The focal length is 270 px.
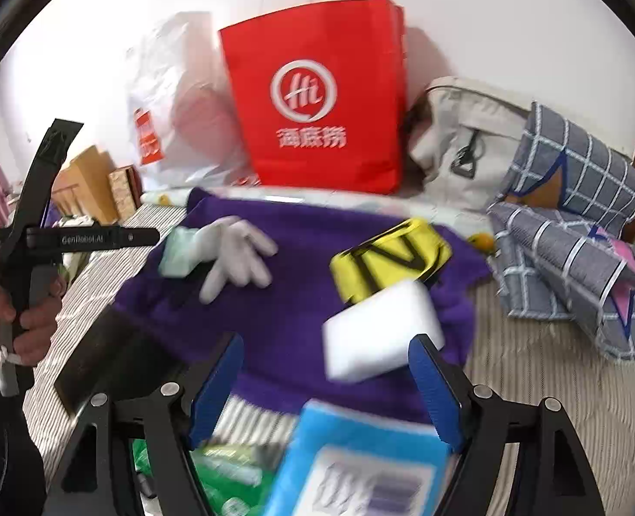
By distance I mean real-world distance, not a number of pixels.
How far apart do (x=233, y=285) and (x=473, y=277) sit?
24.8 centimetres

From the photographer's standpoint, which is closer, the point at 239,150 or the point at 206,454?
the point at 206,454

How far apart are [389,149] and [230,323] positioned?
0.273 meters

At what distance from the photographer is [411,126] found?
325 millimetres

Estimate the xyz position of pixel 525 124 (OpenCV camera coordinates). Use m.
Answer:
(0.219, -0.145, 0.191)

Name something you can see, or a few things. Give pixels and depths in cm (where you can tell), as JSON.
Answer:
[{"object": "towel", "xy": [286, 310], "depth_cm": 24.8}, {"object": "grey checked pillow", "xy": [580, 231]}, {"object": "beige backpack", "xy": [463, 145], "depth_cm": 26.7}, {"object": "blue packet", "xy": [355, 469], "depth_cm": 10.4}, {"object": "sponge", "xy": [380, 331], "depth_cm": 16.6}, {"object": "red paper bag", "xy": [320, 98], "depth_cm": 28.4}]

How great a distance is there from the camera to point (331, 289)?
258 millimetres

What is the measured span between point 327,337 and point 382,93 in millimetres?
266

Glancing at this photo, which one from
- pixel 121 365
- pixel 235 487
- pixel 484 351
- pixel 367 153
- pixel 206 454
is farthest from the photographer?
pixel 367 153

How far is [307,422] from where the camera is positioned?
0.128 meters

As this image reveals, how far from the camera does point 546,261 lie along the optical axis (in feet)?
0.505

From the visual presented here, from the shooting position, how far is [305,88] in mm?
280

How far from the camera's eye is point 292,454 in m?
0.115

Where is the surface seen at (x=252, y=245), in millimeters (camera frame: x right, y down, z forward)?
(-71, -14, 287)

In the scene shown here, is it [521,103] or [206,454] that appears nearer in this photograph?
[206,454]

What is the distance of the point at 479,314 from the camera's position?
8.67 inches

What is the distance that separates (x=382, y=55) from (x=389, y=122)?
0.084 m

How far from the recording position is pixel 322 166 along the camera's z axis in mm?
354
